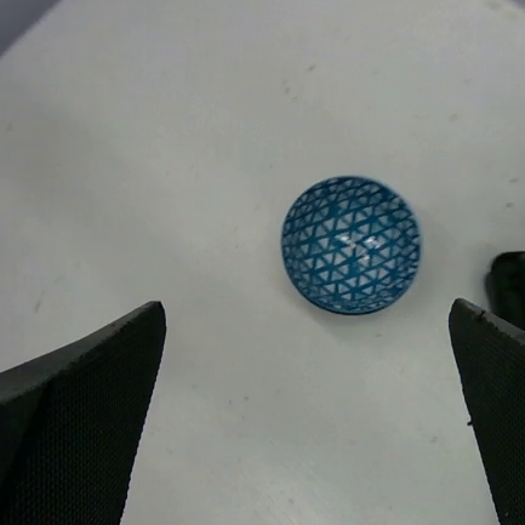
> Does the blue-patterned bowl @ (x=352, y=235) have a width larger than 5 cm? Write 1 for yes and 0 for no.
1
